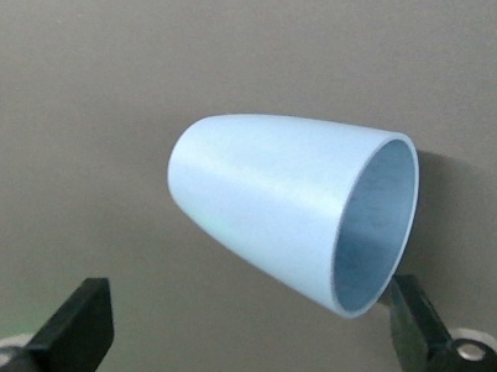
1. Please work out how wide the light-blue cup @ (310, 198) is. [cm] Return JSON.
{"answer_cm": 6.6}
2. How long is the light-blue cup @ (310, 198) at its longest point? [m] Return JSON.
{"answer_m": 0.112}
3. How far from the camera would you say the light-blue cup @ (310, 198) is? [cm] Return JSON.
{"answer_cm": 17.1}
